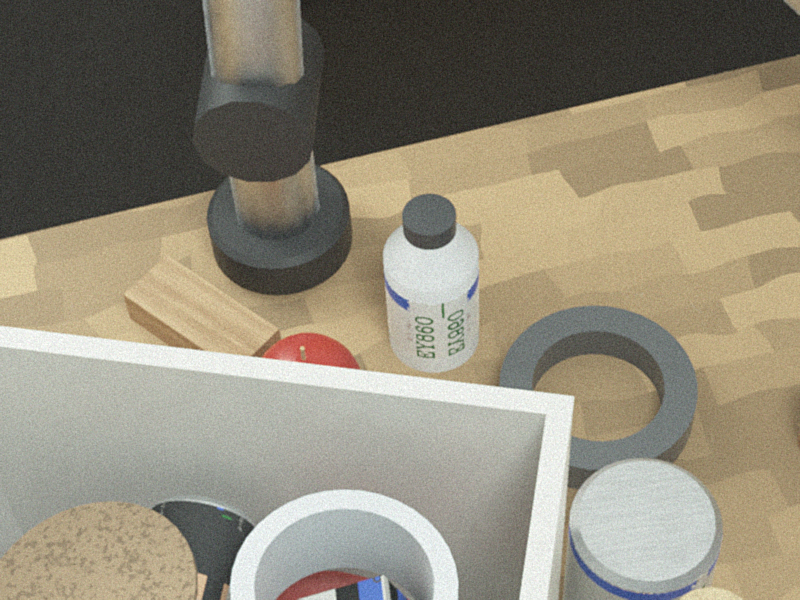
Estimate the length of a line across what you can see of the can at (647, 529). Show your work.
Actual span ≈ 7.3 cm
Opposite edges: (569, 529), (722, 529)
Apparent span = 722 - 569 = 153 px
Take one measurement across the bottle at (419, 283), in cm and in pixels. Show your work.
Actual span ≈ 5.3 cm
Opposite edges: (385, 283), (478, 283)
Apparent span = 478 - 385 = 93 px
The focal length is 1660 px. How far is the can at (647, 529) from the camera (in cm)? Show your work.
Depth = focal length · actual span / apparent span = 1660 · 7.3 / 153 = 79.2 cm
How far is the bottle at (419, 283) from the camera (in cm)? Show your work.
Depth = focal length · actual span / apparent span = 1660 · 5.3 / 93 = 94.6 cm
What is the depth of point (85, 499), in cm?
85.3
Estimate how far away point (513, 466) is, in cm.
75.3
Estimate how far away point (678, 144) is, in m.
1.093
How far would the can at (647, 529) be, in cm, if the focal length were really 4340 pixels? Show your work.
Depth = focal length · actual span / apparent span = 4340 · 7.3 / 153 = 207.1 cm
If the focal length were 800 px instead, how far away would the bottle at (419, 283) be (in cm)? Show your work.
Depth = focal length · actual span / apparent span = 800 · 5.3 / 93 = 45.6 cm
